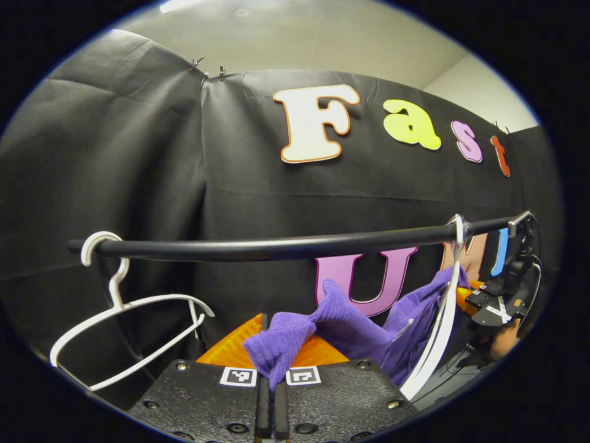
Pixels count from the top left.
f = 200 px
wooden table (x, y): no wooden table in this image
